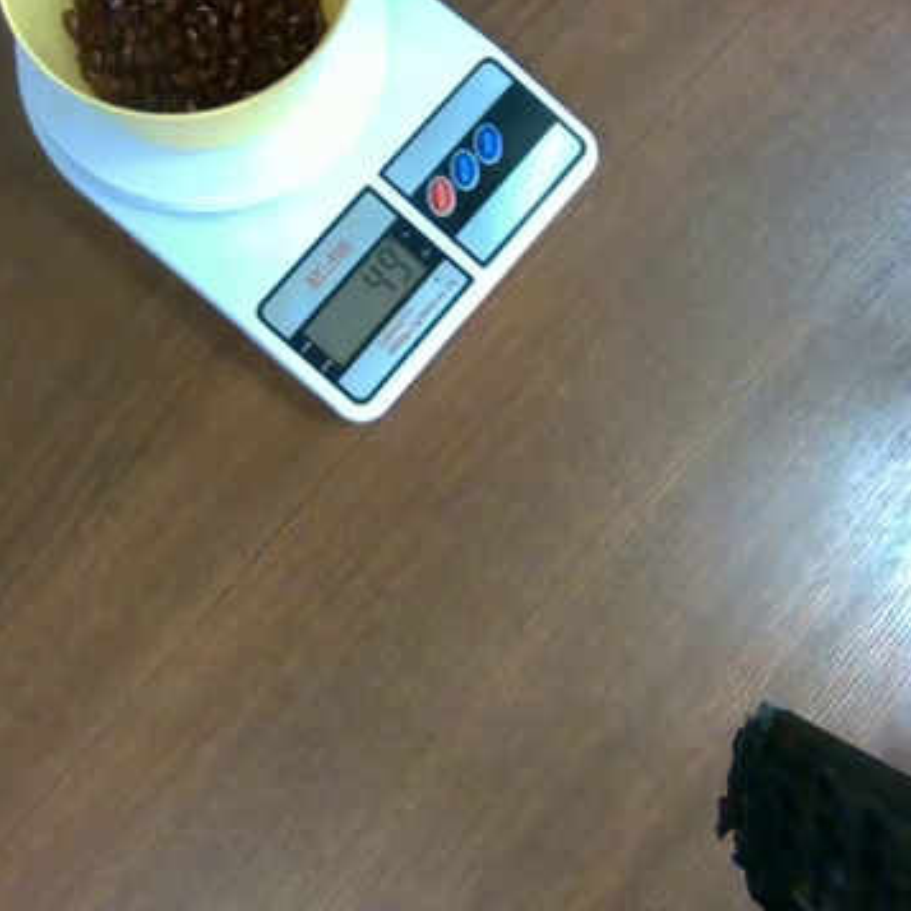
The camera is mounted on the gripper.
### How far is the scale near (424,236) beyond where the jaws currently end, along the gripper axis? Tell me briefly.
It's 10.1 in.

### Can you see if the scale near (424,236) is left of the fingertips? Yes or no?
No.

